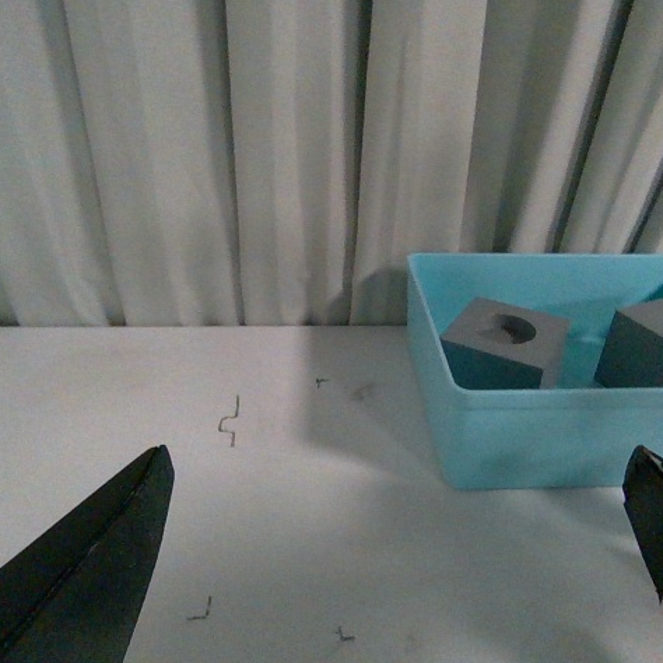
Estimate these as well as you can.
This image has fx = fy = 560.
**Question:** If I wanted my jaws lined up with the box near <568, 435>, how far would I slide sideways? [centimeters] A rough figure will do.
**Answer:** Right: 16 centimetres

**Question:** How much more forward travel do the fingers need to be level with the box near <568, 435>? [centimeters] A rough figure will do.
**Answer:** Around 23 centimetres

